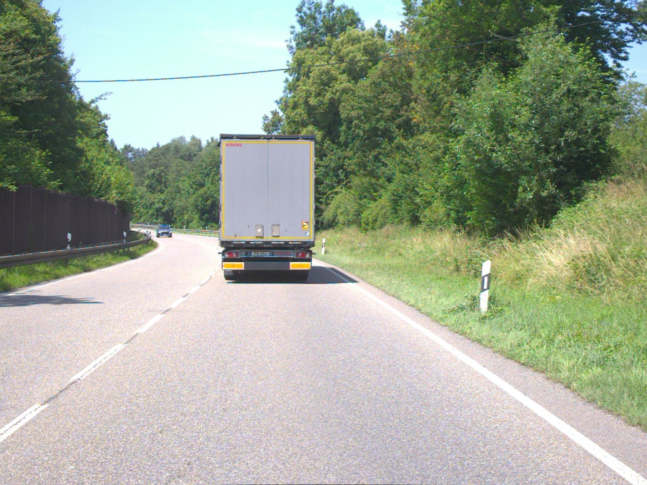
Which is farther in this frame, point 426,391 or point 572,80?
point 572,80

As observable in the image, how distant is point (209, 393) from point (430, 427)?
2.84m

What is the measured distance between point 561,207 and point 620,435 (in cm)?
3321

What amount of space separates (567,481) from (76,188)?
184 feet

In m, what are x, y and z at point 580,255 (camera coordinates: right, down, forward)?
(5.46, 0.27, 29.48)

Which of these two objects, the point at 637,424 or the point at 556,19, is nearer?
the point at 637,424

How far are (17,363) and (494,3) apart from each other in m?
38.5

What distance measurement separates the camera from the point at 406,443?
967 centimetres

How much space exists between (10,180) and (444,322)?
82.7ft

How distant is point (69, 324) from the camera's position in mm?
21130

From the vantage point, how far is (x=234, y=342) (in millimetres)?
17899

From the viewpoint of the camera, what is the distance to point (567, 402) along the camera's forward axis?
1196cm

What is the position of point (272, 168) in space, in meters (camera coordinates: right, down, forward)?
(-1.33, -1.92, 36.09)

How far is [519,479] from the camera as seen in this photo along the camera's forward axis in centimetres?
839

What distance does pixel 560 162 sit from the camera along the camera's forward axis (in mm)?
43406

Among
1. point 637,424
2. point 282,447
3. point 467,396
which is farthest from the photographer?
point 467,396

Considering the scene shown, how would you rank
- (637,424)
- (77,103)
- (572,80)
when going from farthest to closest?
(77,103)
(572,80)
(637,424)

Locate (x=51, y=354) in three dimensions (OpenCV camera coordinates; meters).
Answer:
(-3.17, 1.29, 16.14)

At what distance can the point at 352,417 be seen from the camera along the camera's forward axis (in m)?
10.9

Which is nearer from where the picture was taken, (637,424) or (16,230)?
(637,424)

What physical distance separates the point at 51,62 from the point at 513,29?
23.0 metres

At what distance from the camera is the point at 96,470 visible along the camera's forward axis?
8617 mm

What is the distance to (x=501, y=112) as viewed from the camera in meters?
42.0
